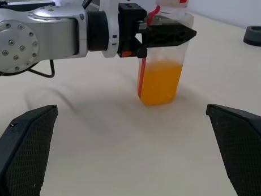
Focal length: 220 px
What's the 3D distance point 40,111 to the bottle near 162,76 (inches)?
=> 10.6in
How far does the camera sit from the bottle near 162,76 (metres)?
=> 0.337m
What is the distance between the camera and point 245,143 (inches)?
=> 3.1in
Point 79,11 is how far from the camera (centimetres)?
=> 24.8cm
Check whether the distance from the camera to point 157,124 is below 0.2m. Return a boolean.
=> false
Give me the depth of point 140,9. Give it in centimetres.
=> 26.6cm
